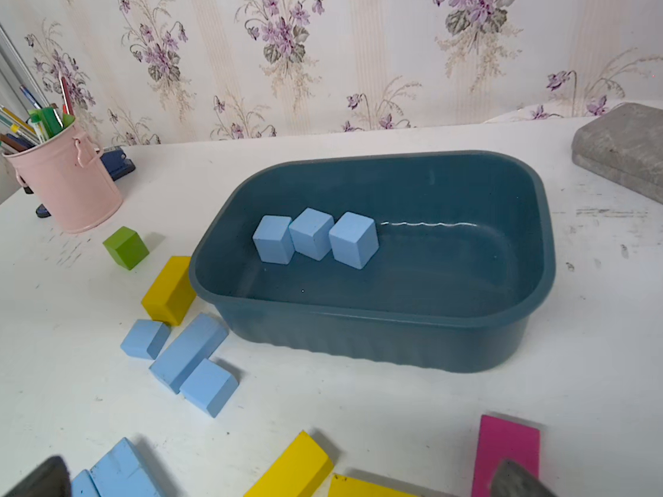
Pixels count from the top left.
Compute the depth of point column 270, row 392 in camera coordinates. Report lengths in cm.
About 28.6 centimetres.

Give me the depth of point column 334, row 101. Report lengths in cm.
About 57.0 centimetres.

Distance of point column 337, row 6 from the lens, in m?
About 0.497 metres.

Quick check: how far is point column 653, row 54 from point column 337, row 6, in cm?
About 33.8 centimetres.

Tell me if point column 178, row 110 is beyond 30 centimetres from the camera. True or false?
True.

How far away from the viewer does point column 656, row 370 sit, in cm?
About 25.7 centimetres.

